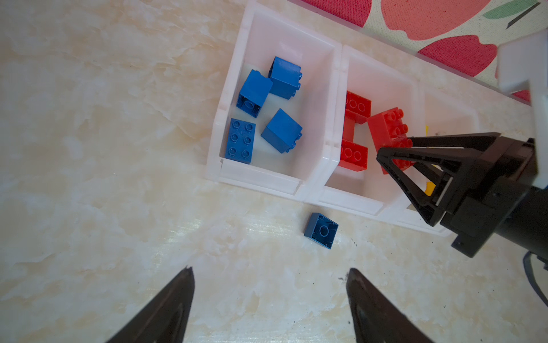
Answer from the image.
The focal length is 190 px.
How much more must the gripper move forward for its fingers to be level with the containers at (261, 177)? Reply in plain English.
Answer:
Something like 12.0cm.
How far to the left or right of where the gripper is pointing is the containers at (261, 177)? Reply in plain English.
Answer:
1.0cm left to line up with the containers at (261, 177).
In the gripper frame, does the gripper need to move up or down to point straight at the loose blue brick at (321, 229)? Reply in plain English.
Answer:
In the gripper's own frame, pointing straight at the loose blue brick at (321, 229) requires the gripper to move down.
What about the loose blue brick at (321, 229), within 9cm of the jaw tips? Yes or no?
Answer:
No
